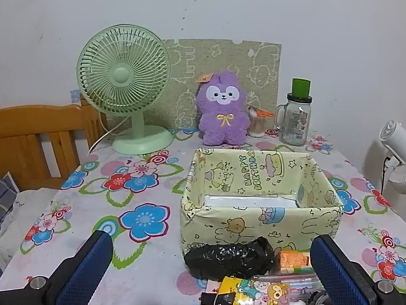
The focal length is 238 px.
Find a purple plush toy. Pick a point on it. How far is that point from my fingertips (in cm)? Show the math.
Where the fingertips would meet: pixel (209, 226), depth ~ 13.1 cm
Purple plush toy: pixel (223, 112), depth ~ 61.4 cm
Ahead = object depth - fingertip depth = 61.4 - 13.1 = 48.3 cm
Right of the fingertips ~ 3.7 cm
Down from the fingertips ~ -17.1 cm
Total distance = sqrt(ahead**2 + right**2 + down**2) = sqrt(48.3**2 + 3.7**2 + (-17.1)**2) = 51.4 cm
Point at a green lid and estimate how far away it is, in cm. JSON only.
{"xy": [300, 87], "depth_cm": 57.6}
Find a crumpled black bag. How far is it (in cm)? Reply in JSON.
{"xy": [229, 257], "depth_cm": 24.9}
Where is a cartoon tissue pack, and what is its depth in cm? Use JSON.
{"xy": [252, 304], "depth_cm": 20.2}
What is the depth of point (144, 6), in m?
0.568
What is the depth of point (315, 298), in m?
0.211
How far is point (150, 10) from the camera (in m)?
0.576
